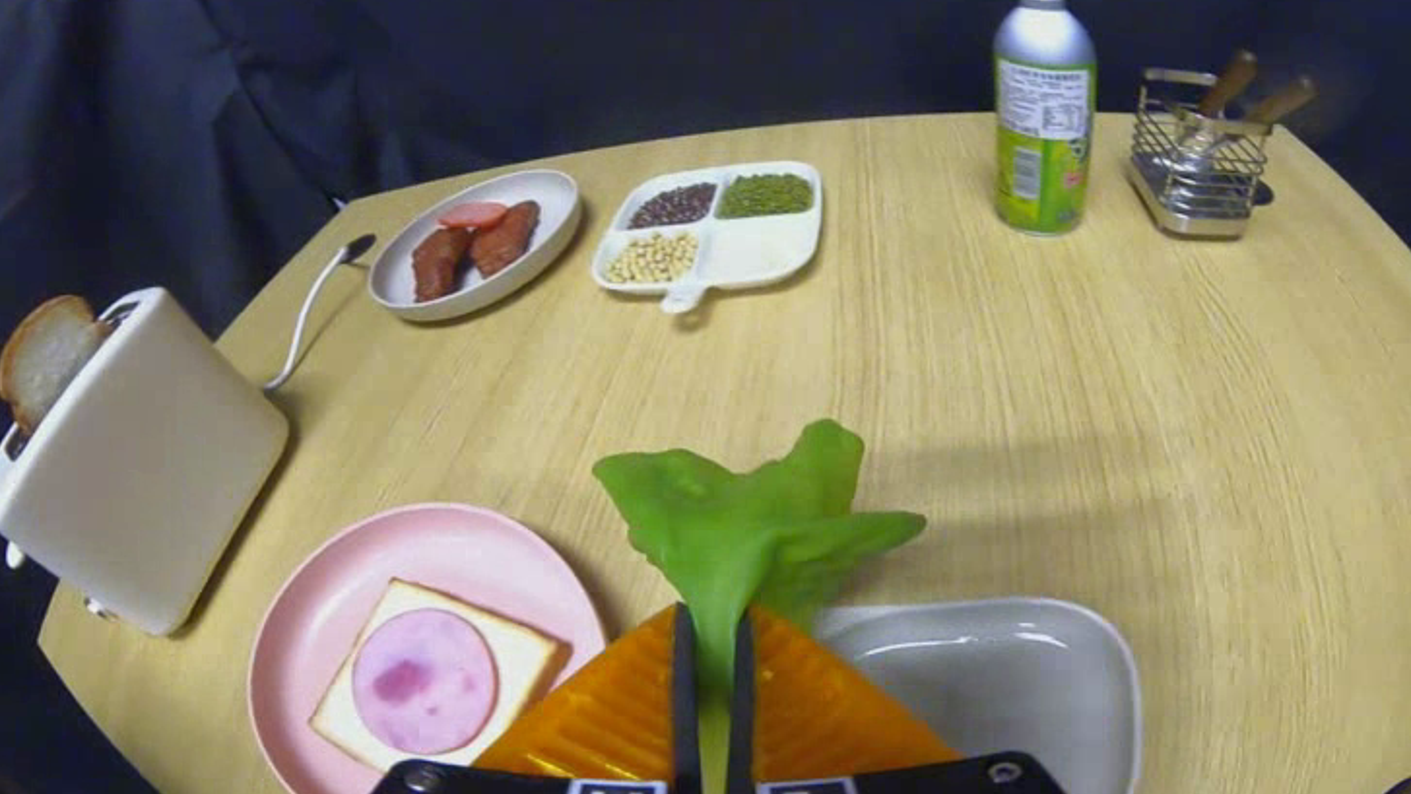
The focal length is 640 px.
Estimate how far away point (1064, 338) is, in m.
0.31
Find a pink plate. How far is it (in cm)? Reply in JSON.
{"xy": [453, 548], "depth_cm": 27.9}
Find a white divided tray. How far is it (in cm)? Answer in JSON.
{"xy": [754, 247], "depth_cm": 41.9}
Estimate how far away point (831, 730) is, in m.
0.09
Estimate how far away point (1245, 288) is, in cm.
30.1
